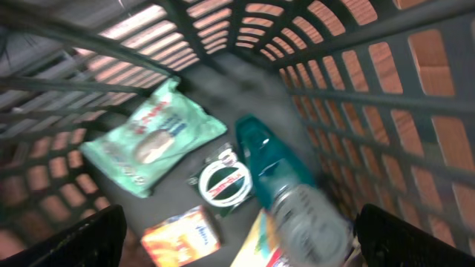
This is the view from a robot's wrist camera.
Suppose the bottle located at 314,233 and the green packet located at 168,127 swapped spots. In the image, which side of the bottle located at 314,233 would the green packet located at 168,127 then be on: right or left? Right
Would moving the bottle located at 314,233 rightward in the camera view bring it horizontally closer to the green packet located at 168,127? No
